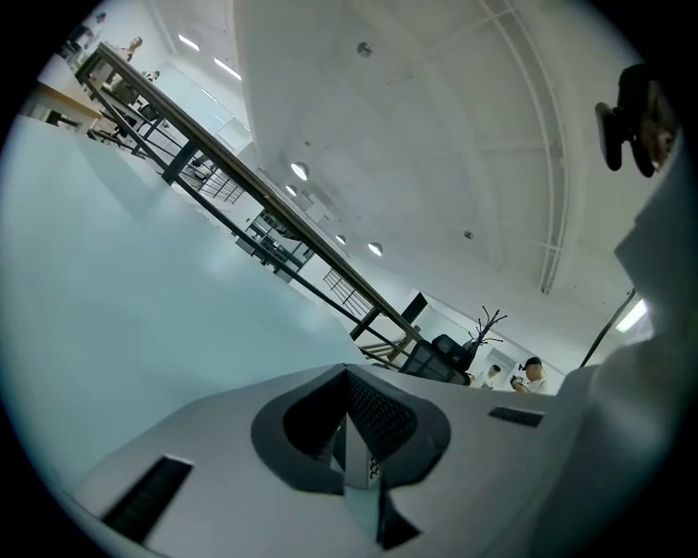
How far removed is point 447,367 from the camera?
114.5 centimetres

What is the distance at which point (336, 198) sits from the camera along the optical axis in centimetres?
493.2

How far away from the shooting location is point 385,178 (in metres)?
3.279

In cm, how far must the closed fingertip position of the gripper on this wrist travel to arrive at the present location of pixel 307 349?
32.4

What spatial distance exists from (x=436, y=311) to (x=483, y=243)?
3.150 m

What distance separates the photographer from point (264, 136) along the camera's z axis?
139.30 inches

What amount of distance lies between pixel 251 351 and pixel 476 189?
3400 millimetres

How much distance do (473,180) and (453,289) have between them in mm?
3216

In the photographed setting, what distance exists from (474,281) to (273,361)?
492.0 cm

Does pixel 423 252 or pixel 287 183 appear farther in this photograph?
pixel 287 183

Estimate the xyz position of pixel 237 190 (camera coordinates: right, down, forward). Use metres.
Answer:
(-4.098, -3.303, 4.964)

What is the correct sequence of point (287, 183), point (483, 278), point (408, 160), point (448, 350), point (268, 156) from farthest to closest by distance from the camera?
point (287, 183)
point (268, 156)
point (483, 278)
point (408, 160)
point (448, 350)

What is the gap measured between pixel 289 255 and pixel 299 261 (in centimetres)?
53.2

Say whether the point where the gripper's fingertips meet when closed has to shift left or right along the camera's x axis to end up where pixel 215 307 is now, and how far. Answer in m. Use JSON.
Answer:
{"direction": "left", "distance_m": 0.248}

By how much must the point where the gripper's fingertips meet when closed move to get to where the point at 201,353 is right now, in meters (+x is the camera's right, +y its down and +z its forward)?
(-0.196, 0.041, 0.048)

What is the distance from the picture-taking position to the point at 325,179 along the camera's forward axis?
14.429ft

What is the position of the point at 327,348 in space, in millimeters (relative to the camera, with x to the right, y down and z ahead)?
(-65, 212, 485)

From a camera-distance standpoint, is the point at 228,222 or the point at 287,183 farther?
the point at 287,183

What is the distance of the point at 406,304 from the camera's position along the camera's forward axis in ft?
16.887

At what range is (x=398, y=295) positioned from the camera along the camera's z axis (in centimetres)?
542.2

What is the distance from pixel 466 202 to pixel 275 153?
5291 mm

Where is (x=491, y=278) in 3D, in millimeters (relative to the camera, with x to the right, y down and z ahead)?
(3460, -31, 3286)

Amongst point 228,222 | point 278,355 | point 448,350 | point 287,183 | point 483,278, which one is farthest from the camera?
point 287,183

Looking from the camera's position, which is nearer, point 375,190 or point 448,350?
point 448,350

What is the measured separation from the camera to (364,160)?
3.186m

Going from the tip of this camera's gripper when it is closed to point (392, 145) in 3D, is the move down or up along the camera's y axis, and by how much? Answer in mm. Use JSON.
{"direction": "up", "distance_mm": 2563}

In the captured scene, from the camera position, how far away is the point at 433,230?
11.590 ft
